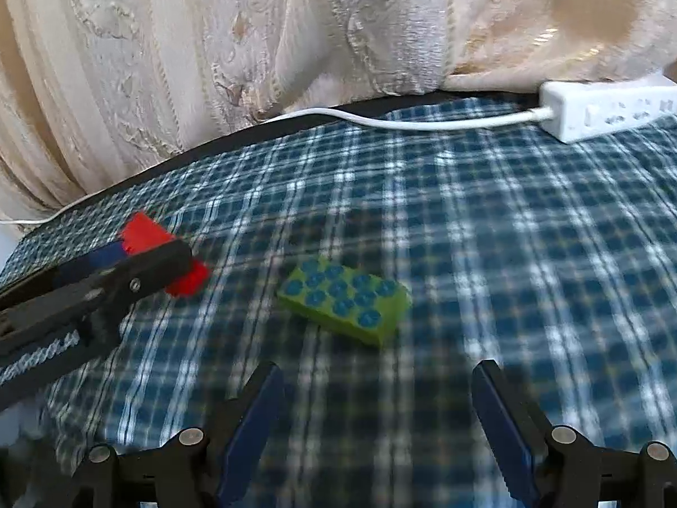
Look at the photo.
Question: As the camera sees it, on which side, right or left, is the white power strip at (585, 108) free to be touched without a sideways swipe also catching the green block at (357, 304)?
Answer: right

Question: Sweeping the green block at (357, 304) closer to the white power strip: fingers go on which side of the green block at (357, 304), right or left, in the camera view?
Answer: left

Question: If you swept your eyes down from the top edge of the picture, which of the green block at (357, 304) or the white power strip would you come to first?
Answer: the white power strip

